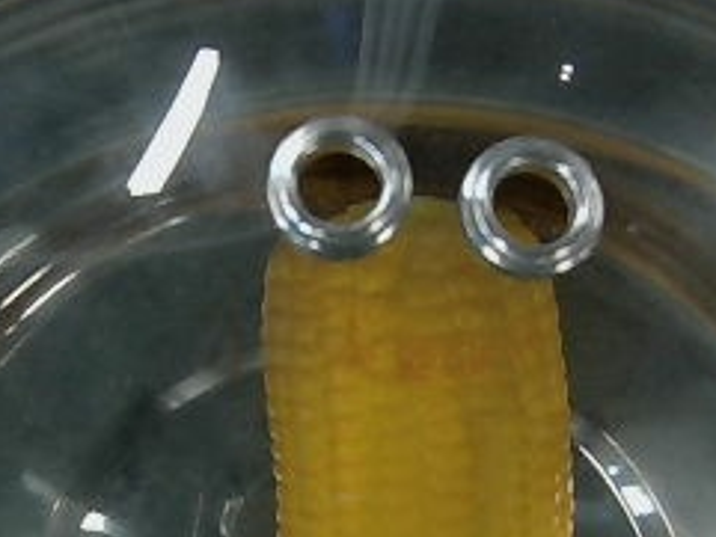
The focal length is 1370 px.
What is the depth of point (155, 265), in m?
0.22
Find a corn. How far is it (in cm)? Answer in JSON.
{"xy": [411, 363], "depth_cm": 21.4}
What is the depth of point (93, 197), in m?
0.20
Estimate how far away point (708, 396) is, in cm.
25.4
